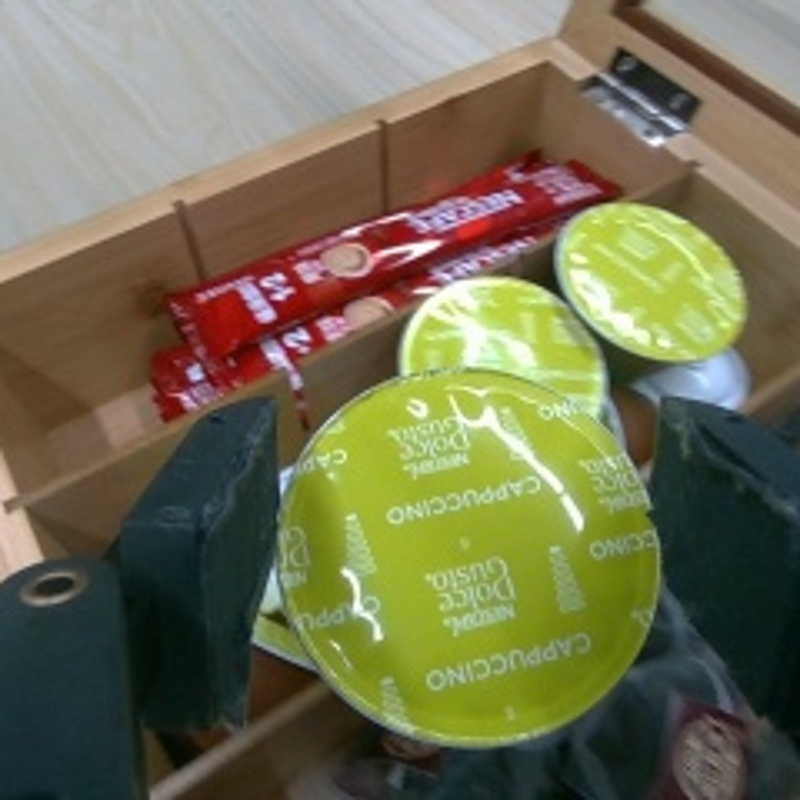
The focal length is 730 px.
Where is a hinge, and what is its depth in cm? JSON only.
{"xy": [631, 91], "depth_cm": 24.1}
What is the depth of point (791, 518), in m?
0.068
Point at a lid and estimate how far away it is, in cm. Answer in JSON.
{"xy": [468, 558], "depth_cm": 8.0}
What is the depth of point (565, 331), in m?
0.190
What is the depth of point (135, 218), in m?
0.207
